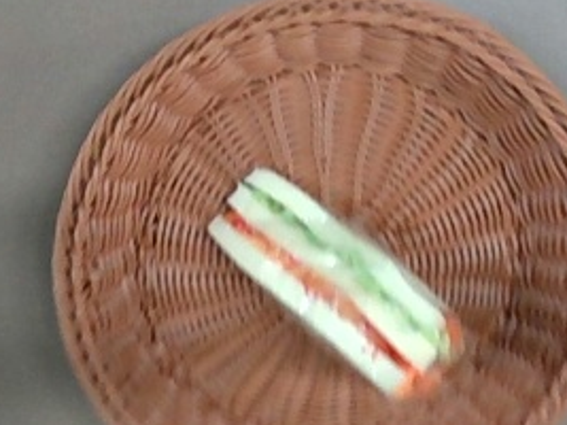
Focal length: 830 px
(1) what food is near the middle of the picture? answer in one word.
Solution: sandwich
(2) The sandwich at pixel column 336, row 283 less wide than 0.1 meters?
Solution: yes
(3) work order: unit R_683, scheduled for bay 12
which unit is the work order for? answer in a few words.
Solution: unit R_683
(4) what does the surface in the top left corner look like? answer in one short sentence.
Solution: it's a plain grey surface.
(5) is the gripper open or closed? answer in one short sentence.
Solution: the gripper isn't visible in this photo, so i can't tell.
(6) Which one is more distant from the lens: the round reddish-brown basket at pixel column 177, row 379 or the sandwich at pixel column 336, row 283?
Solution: the round reddish-brown basket
